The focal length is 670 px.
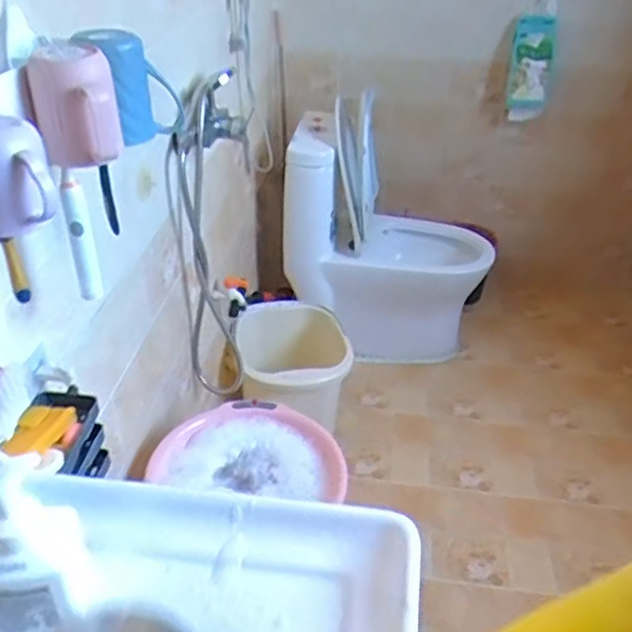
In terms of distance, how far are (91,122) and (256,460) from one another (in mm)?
689

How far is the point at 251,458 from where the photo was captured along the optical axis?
114.3 centimetres

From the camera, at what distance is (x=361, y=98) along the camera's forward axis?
6.768 feet

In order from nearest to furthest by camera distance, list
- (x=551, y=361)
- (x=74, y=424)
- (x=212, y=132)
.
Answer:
(x=74, y=424) → (x=212, y=132) → (x=551, y=361)

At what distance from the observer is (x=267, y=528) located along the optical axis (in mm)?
660

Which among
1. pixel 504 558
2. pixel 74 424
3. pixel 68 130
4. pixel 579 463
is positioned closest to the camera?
pixel 68 130

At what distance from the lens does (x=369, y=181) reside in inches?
78.32

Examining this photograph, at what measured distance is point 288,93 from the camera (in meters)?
2.30

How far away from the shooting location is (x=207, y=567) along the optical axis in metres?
0.65

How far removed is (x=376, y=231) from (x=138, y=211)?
105.4cm

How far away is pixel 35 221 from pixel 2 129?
0.237 ft

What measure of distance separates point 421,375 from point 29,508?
4.956ft

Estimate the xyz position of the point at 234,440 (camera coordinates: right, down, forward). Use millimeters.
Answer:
(-142, 217, 1160)

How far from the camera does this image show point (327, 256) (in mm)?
1977

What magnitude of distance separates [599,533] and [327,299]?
992mm

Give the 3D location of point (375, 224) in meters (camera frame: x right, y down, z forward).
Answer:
(0.181, -0.280, 2.038)

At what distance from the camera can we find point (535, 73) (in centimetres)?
207.8

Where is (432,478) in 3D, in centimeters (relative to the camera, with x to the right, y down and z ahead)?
(30.8, 43.0, 176.3)

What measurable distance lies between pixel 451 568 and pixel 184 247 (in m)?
0.95

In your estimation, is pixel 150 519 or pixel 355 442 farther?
pixel 355 442

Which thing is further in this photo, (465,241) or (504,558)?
(465,241)

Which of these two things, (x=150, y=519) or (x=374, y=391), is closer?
(x=150, y=519)

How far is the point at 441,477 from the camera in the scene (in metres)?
1.76
